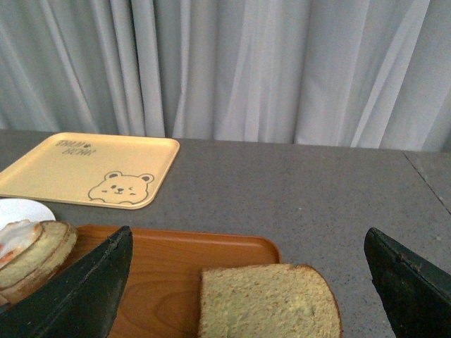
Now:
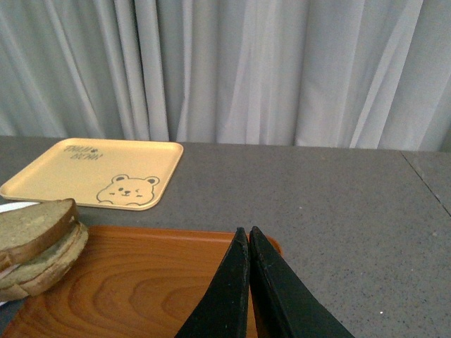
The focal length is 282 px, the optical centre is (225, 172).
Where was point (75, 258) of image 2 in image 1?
[61, 262]
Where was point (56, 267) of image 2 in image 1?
[38, 272]
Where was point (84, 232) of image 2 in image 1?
[72, 234]
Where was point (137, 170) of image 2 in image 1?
[131, 167]
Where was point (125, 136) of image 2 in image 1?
[119, 131]
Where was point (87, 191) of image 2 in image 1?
[78, 189]
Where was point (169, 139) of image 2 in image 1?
[165, 135]
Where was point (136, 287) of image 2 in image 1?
[127, 291]
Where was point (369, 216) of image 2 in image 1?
[371, 218]
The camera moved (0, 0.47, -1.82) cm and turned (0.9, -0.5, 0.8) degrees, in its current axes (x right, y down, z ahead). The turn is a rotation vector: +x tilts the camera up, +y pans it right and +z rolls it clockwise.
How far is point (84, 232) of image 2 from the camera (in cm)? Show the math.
Same point in image 1: (72, 234)
Lens distortion: small
With the camera's turn undone = (72, 234) rotated by (-0.9, 0.5, -0.8) degrees = (76, 240)
Parallax in x = 76 - 84 = -8 px, too small to triangulate
Depth ≈ 35.2 cm
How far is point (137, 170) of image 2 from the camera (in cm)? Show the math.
Same point in image 1: (131, 167)
Lens distortion: small
With the camera's turn undone = (131, 167) rotated by (-0.9, 0.5, -0.8) degrees = (134, 173)
Parallax in x = 134 - 137 = -3 px, too small to triangulate
Depth ≈ 57.5 cm
